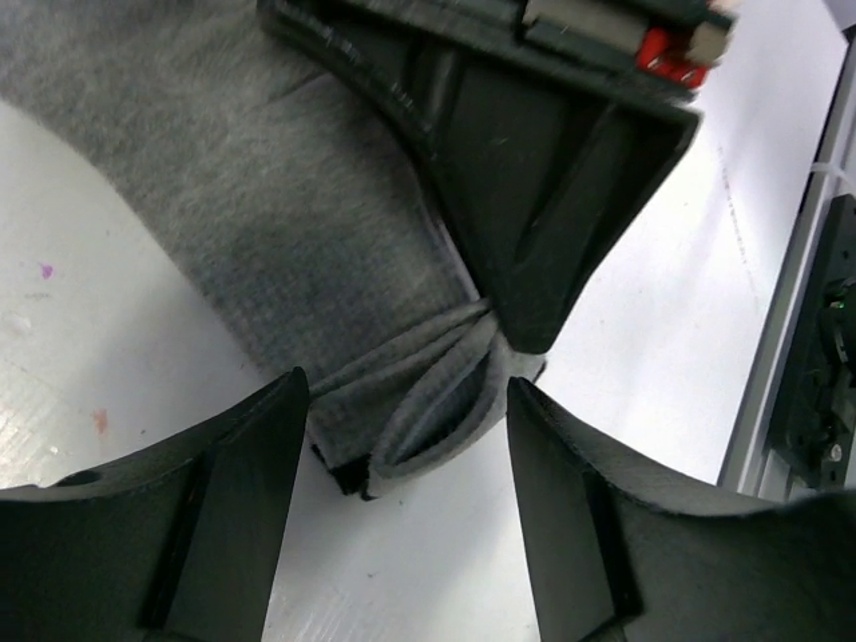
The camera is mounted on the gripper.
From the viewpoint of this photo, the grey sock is 167 mm away.
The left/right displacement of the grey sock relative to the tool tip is 45 mm to the left.
